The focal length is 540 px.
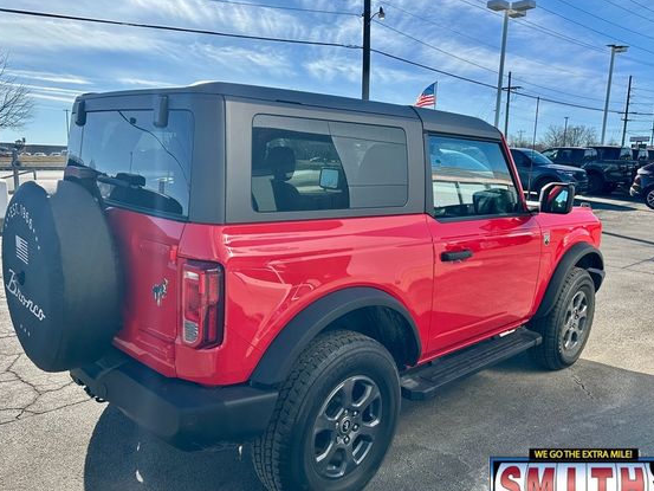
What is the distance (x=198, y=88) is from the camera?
223cm

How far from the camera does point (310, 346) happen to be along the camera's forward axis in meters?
2.46

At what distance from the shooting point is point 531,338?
12.8 ft

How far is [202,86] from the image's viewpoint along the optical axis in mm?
2229

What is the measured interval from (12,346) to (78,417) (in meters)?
1.46

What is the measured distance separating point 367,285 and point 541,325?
215 centimetres

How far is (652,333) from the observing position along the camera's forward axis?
5.41m

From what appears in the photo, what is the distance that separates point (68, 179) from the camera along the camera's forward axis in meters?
2.77

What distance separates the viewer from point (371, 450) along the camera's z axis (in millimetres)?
2708

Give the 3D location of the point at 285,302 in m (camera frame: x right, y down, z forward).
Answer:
(-0.18, 0.24, 2.30)

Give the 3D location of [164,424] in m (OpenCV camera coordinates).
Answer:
(-0.64, 0.71, 2.11)

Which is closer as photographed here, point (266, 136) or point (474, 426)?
point (266, 136)

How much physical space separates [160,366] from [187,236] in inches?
23.8

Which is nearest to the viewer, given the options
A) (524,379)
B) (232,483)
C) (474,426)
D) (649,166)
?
(232,483)

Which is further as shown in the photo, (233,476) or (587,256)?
(587,256)

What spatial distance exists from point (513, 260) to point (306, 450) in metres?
1.98

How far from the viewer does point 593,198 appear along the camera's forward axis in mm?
20604

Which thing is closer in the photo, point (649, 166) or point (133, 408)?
point (133, 408)

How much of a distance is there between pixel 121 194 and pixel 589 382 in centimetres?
362

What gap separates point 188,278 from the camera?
6.91ft

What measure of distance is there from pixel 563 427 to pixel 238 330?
7.79 feet

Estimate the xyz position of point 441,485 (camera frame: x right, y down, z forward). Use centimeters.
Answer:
(59, 124, 280)

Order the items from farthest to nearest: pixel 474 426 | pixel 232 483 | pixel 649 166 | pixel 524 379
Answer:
pixel 649 166, pixel 524 379, pixel 474 426, pixel 232 483
